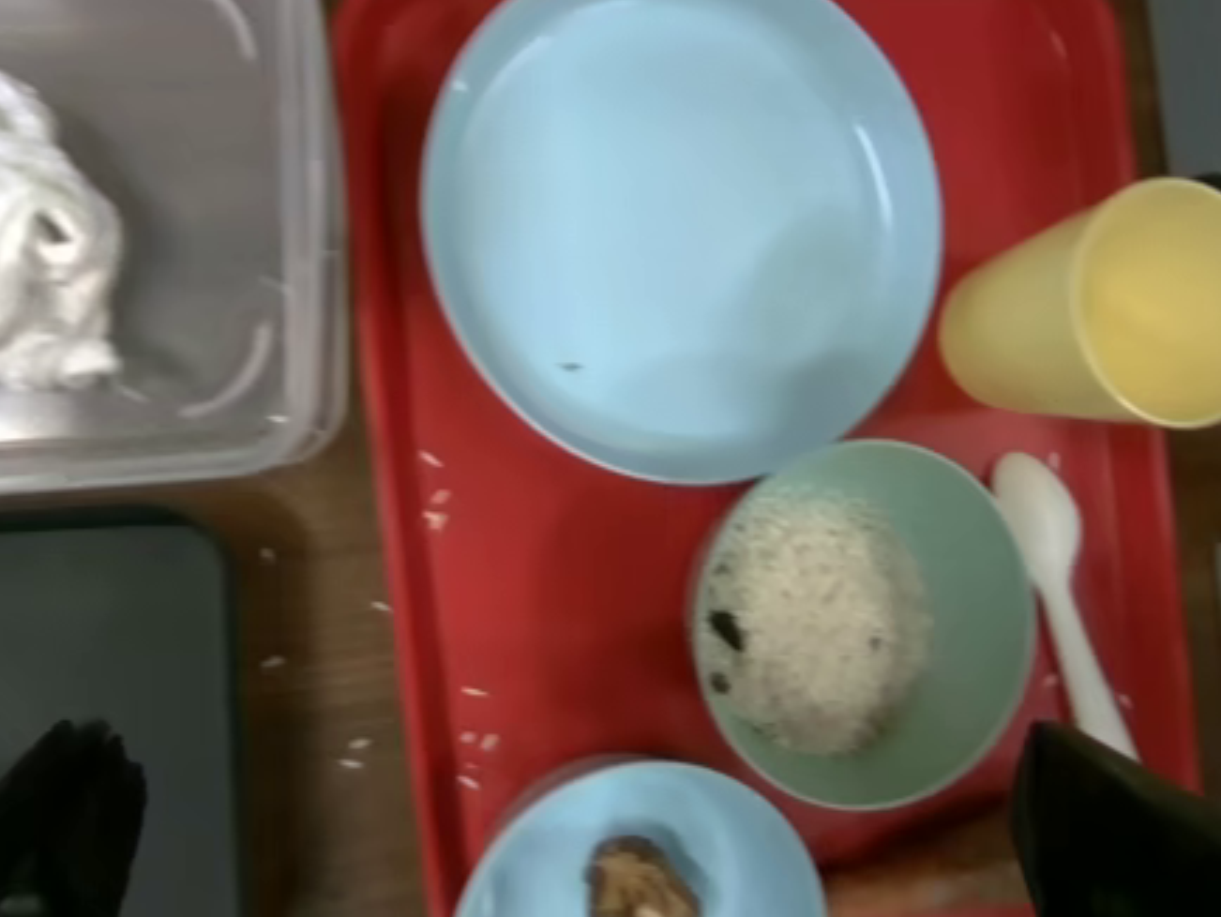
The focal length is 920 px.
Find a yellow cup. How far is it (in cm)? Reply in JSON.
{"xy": [1115, 324], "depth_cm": 32.1}
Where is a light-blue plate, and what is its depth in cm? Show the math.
Position in the image: (682, 203)
Opposite edges: (423, 213), (941, 213)
Span in the image = 941 − 423 = 518 px
True span ≈ 18.4 cm
Distance from the camera = focal length × true span / span in the image = 920 × 18.4 / 518 = 32.7 cm
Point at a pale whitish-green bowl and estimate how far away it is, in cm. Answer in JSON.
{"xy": [946, 727], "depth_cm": 31.1}
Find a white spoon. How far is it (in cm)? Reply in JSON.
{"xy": [1033, 496], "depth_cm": 34.9}
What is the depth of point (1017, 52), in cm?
35.8
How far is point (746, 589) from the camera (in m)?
0.321
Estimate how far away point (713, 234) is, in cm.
32.9
